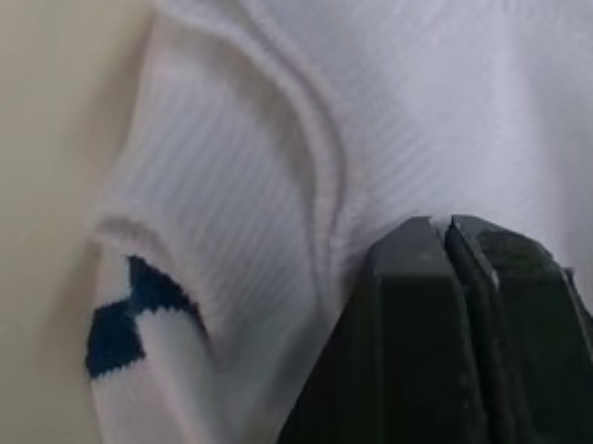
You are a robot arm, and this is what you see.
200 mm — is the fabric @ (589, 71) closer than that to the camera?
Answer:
Yes.
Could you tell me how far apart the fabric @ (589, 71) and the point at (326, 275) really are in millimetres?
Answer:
45 mm.
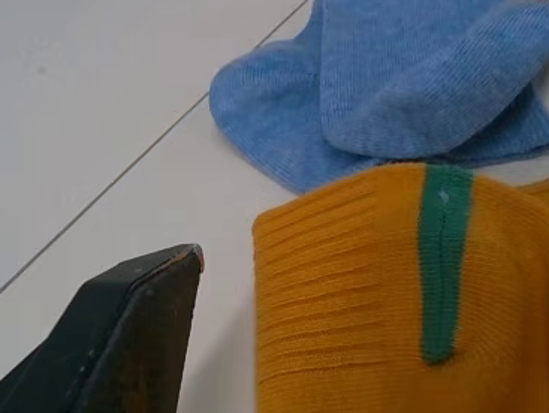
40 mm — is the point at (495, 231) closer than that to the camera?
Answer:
No.
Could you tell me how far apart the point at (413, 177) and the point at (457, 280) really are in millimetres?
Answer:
27 mm.
